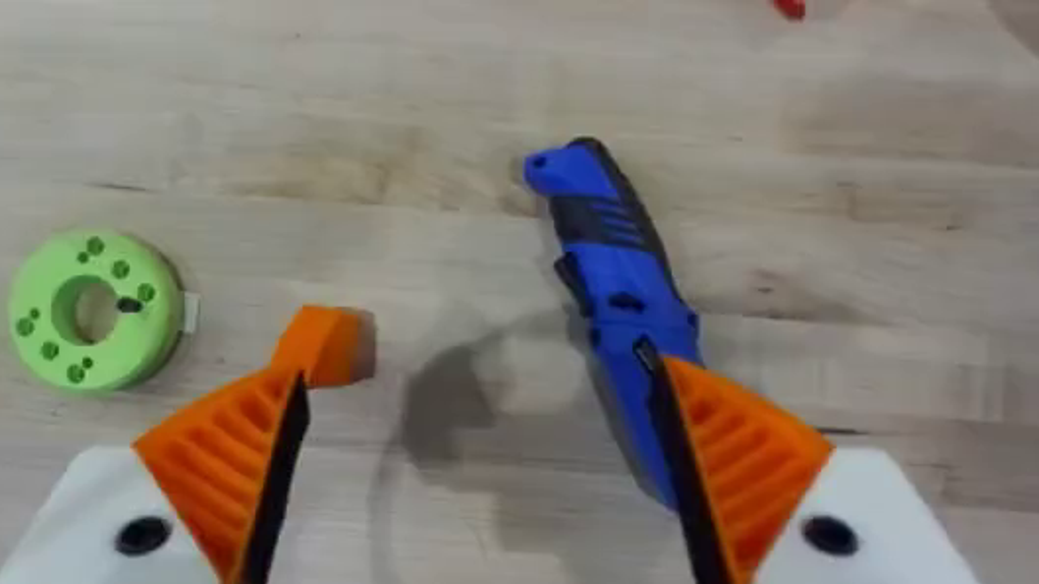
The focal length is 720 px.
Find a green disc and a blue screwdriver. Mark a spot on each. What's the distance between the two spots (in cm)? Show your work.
Green disc: pixel (95, 311), depth ≈ 40.3 cm
Blue screwdriver: pixel (609, 276), depth ≈ 35.6 cm
Offset across the image ≈ 28.0 cm
Depth offset = 40.3 − 35.6 = 4.7 cm
Distance = √(offset across the image² + depth offset²) = √(28.0² + 4.7²) = 28.4 cm
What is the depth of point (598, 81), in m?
0.399
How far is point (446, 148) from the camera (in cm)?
40.0
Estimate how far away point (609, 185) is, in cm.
36.0
